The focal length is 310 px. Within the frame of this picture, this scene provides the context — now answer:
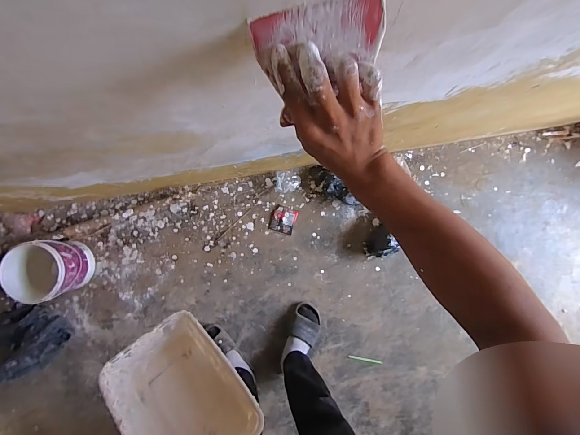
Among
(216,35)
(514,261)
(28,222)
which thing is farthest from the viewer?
(514,261)

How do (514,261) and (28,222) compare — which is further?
(514,261)

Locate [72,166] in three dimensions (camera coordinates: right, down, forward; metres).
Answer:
(-0.467, -0.109, 0.661)

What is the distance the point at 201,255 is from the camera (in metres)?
1.11

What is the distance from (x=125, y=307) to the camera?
42.72 inches

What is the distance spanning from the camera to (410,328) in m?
1.19

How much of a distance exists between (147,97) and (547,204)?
4.446 feet

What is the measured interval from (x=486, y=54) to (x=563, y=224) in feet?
3.35

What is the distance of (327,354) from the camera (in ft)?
3.68

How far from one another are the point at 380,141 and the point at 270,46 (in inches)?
5.72

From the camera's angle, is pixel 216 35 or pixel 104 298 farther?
pixel 104 298

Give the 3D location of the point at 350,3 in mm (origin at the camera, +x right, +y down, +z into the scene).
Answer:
(54, -194, 284)

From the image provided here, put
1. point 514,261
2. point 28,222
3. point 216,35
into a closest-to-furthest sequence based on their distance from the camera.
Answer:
point 216,35, point 28,222, point 514,261

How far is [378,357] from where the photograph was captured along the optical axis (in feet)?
3.73

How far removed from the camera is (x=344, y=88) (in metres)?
0.29

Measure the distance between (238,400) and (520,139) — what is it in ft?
4.30

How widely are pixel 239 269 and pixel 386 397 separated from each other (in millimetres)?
719

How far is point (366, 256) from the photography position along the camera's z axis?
45.54 inches

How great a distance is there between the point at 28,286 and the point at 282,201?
840 millimetres

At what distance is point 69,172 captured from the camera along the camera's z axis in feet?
2.28

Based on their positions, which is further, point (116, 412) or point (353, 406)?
point (353, 406)

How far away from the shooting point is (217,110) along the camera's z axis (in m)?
0.49

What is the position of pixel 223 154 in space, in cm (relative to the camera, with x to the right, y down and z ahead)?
(-16.5, -15.6, 76.6)
